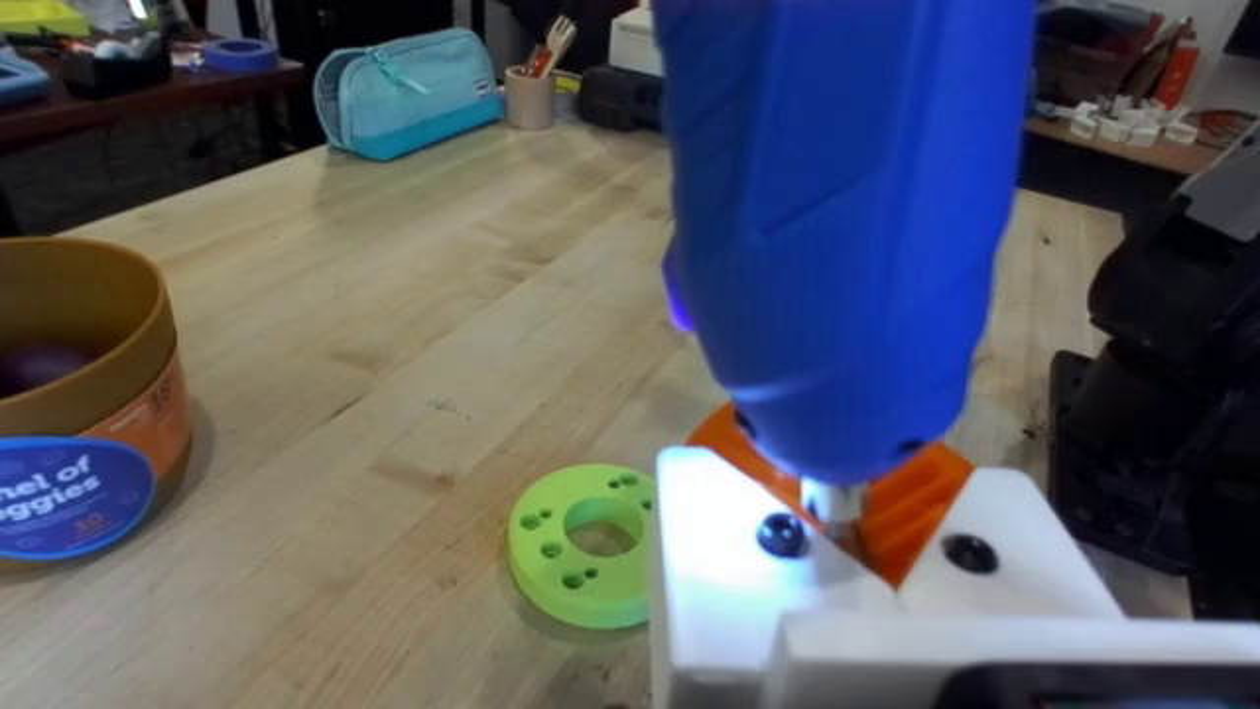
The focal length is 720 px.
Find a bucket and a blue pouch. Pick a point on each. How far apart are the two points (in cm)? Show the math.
Bucket: at (81, 426), depth ≈ 28.5 cm
Blue pouch: at (410, 89), depth ≈ 74.2 cm
Difference in the image plane ≈ 30.7 cm
Depth difference = 74.2 − 28.5 = 45.7 cm
Total distance = √(difference in the image plane² + depth difference²) = √(30.7² + 45.7²) = 55.1 cm
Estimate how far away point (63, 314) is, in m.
0.362
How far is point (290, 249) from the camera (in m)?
0.567
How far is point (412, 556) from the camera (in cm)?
34.1
